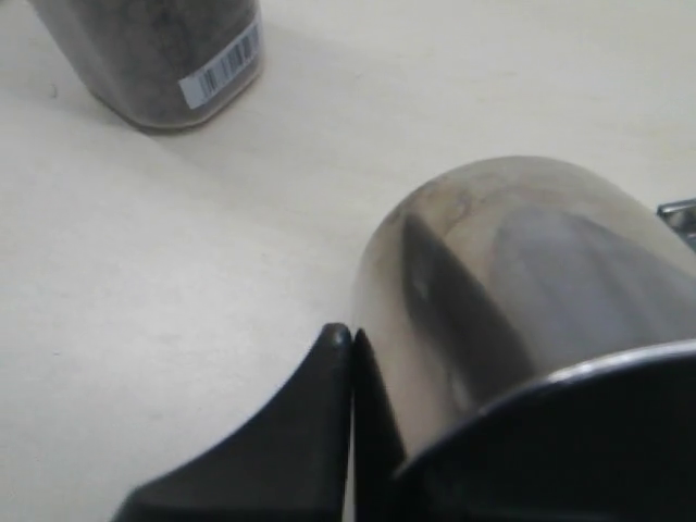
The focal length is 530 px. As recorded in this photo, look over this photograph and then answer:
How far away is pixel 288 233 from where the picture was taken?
0.602 ft

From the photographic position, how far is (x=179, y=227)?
0.598 ft

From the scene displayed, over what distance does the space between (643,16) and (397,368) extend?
22.7 centimetres

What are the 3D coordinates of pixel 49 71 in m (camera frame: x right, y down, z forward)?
(-0.114, -0.064, 0.207)

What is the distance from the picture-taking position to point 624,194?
0.611ft

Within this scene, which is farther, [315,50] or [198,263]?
[315,50]

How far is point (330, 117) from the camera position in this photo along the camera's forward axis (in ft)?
0.68

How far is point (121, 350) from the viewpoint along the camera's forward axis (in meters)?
0.16

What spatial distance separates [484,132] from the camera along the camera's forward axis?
20.7cm

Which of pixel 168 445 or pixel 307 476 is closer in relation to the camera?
pixel 307 476

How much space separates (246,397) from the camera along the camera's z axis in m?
0.16

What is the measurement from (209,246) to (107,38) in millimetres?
69

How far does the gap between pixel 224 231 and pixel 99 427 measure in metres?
0.07

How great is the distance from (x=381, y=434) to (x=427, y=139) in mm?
137

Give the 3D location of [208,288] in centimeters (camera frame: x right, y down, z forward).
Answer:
(-4.5, 1.6, 17.3)

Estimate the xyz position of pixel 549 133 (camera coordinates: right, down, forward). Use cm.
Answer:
(7.9, -4.1, 20.9)

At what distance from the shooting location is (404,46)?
0.22 meters

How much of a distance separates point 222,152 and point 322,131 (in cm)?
3.8

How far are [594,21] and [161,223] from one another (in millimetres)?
202

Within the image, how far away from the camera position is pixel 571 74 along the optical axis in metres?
0.22

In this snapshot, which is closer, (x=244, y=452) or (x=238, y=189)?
(x=244, y=452)

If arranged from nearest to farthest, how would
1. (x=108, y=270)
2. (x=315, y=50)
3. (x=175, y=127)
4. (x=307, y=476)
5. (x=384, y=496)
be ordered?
(x=307, y=476), (x=384, y=496), (x=108, y=270), (x=175, y=127), (x=315, y=50)

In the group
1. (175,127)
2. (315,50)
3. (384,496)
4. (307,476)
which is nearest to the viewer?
(307,476)
